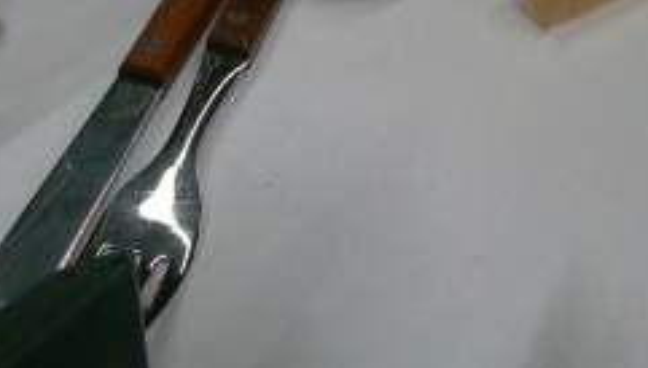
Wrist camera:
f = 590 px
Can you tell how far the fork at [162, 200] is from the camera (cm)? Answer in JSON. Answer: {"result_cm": 14.6}
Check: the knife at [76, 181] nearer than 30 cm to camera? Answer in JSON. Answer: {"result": true}
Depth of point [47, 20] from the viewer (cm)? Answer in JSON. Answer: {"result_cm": 18.7}
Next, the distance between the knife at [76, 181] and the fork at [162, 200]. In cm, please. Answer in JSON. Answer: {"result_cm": 2.0}
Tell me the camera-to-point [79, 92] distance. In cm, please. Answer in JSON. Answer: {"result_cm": 17.0}
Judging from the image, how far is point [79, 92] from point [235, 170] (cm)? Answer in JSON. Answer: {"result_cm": 5.1}
